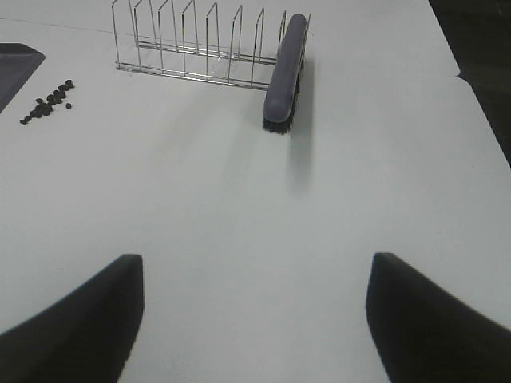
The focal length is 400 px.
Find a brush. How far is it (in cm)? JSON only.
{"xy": [283, 67], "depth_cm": 54.4}
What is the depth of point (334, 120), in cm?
60.6
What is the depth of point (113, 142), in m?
0.53
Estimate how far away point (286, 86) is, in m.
0.52
